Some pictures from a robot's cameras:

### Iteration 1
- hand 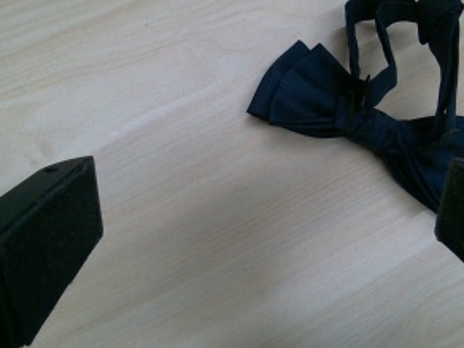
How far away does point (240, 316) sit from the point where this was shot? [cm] approx. 16.0 cm
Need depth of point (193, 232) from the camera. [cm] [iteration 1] approx. 16.5 cm

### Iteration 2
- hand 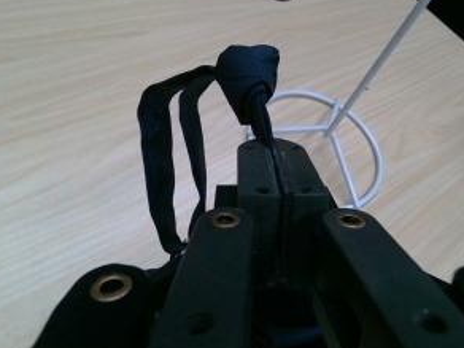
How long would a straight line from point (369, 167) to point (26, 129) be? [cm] approx. 30.0 cm

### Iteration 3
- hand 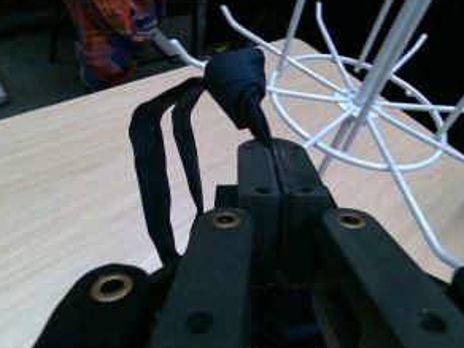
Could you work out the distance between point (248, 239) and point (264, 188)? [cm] approx. 2.1 cm
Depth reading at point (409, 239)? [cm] approx. 39.4 cm

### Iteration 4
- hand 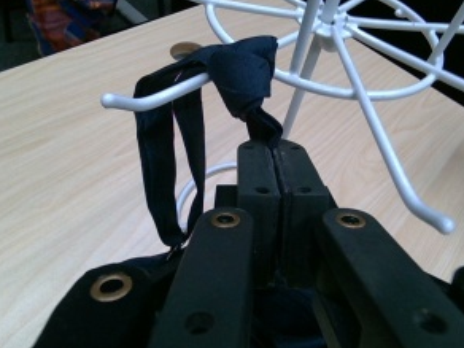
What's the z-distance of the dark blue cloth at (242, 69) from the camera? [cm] approx. 9.8 cm
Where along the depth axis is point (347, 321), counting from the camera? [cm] approx. 7.0 cm
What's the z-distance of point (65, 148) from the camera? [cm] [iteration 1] approx. 17.0 cm
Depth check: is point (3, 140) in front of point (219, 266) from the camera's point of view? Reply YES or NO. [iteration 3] NO

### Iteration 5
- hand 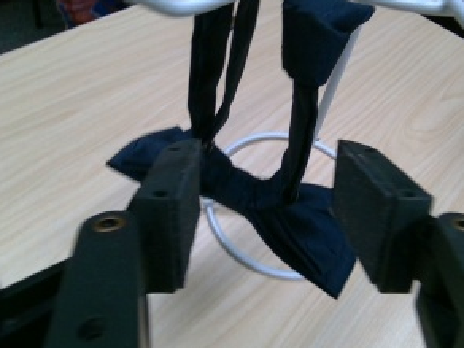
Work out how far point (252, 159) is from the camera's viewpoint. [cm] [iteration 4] approx. 10.4 cm
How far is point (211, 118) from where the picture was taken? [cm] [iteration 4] approx. 38.5 cm
